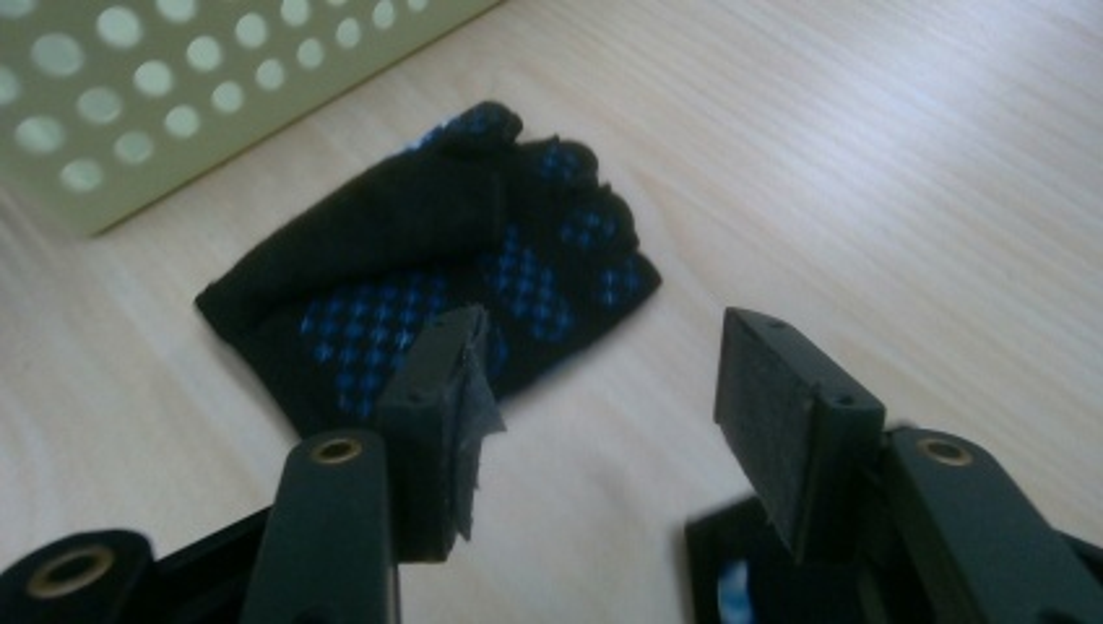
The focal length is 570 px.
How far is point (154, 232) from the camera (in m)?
0.175
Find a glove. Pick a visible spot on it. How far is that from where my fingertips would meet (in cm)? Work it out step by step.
Where the fingertips would meet: pixel (595, 345), depth ≈ 11.2 cm
Glove: pixel (446, 261), depth ≈ 16.3 cm
Ahead = object depth - fingertip depth = 16.3 - 11.2 = 5.1 cm
Right of the fingertips ≈ -3.9 cm
Down from the fingertips ≈ -2.1 cm
Total distance = √(ahead² + right² + down²) = √(5.1² + (-3.9)² + (-2.1)²) = 6.8 cm
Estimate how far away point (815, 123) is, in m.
0.216
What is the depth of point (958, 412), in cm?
16.4
